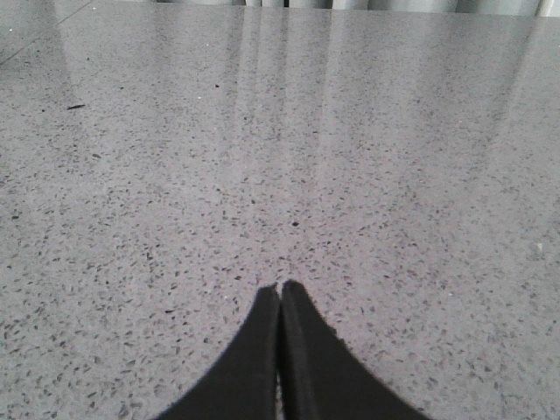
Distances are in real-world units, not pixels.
Q: Any idea how far the point at (271, 259) is from the point at (126, 83)?
A: 8.8 inches
Q: What is the distance between the point at (59, 333) and the point at (95, 367), measured point to point?
A: 0.9 inches
Q: whether the point at (59, 298) is farther from the viewer than the point at (126, 83)
(yes/no)
A: no
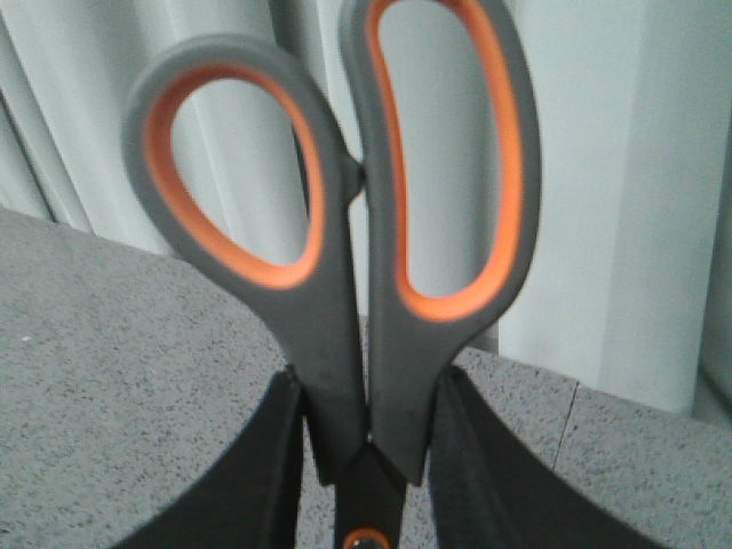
Q: Any idea how far the point at (413, 326) is from the point at (8, 232)?
A: 24.9 inches
Q: What is the distance between the point at (102, 503) and the point at (39, 406), measured point to point?
A: 4.2 inches
Q: whether the point at (81, 388) is farther from the viewer than the point at (413, 326)
(yes/no)
A: yes
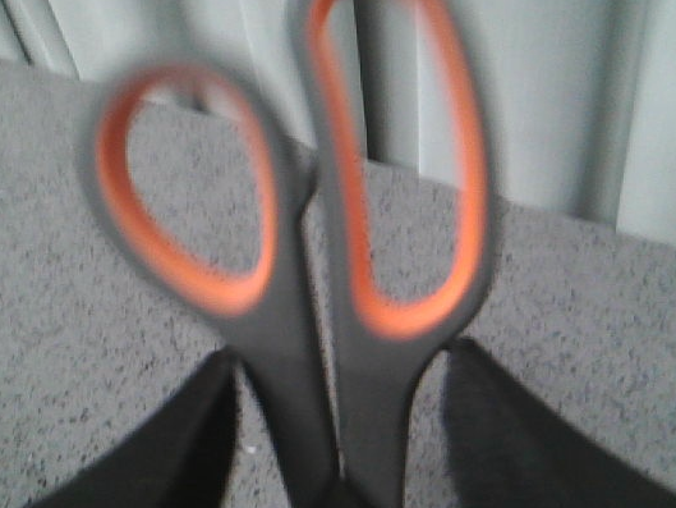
Q: Any idea how far the point at (510, 156) is from the point at (153, 230)?
A: 10.7 inches
Q: What is the distance between the point at (436, 309) and the point at (152, 428), measured point to point?
A: 2.5 inches
Q: whether the point at (605, 53) is farther from the viewer than the point at (436, 309)
(yes/no)
A: yes
